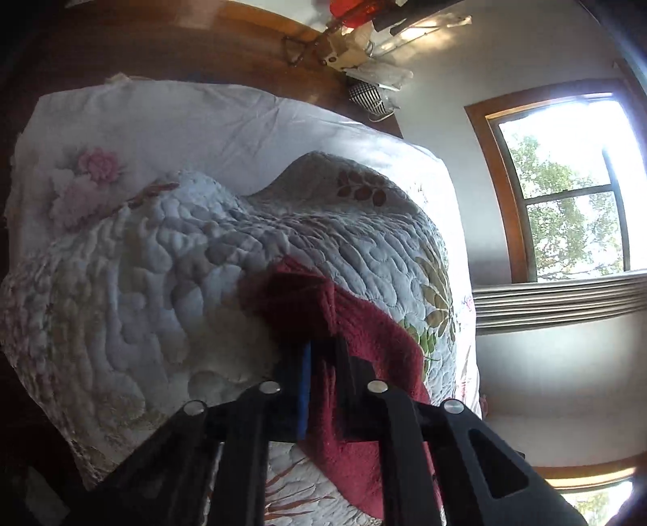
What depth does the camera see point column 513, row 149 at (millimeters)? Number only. 1382
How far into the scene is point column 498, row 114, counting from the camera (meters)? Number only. 1.344
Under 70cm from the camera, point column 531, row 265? Nope
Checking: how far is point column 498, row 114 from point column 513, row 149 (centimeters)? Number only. 32.1
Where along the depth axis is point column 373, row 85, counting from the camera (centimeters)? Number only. 153.1
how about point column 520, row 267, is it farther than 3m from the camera Nope
